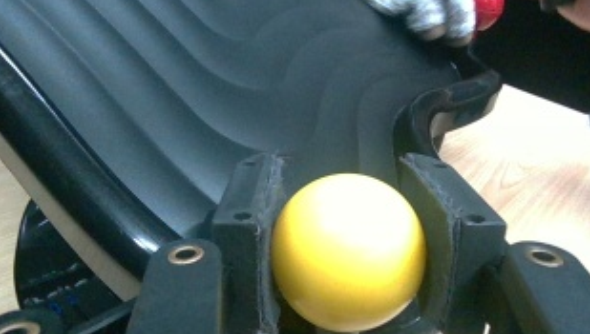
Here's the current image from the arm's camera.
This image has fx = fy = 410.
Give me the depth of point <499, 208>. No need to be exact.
Around 13 inches
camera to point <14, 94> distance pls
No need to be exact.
Around 4 inches
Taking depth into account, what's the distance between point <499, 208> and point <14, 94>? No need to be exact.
Around 13 inches
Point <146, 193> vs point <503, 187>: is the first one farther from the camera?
No
